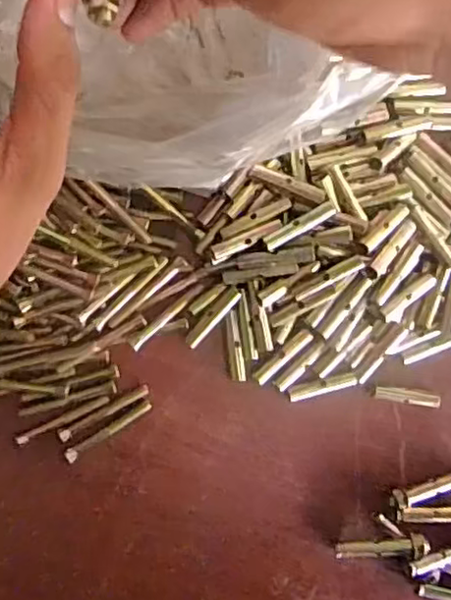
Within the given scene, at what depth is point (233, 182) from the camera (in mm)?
319

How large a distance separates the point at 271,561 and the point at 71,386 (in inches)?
5.60

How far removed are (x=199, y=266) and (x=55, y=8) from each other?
0.510 ft

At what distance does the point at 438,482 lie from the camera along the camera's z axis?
0.353 m

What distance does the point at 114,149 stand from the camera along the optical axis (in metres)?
0.286

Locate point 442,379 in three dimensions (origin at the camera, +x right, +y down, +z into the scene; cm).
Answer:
(11.7, 4.3, 35.7)

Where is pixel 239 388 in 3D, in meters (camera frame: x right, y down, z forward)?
(0.007, 0.045, 0.333)

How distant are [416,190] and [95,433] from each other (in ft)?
0.671

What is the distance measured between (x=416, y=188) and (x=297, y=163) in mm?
64

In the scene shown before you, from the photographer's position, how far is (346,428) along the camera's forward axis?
34.7 cm

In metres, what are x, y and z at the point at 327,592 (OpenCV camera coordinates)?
(0.055, 0.158, 0.351)

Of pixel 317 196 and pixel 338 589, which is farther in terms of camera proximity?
pixel 338 589

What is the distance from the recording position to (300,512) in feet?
1.136

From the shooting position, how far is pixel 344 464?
1.146ft

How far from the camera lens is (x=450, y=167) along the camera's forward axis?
348 millimetres

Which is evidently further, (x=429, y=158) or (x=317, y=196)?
(x=429, y=158)

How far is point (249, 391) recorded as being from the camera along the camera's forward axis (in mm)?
333

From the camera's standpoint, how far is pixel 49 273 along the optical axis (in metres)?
0.293

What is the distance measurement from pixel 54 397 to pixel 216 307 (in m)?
0.091

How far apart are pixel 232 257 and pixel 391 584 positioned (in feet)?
0.667
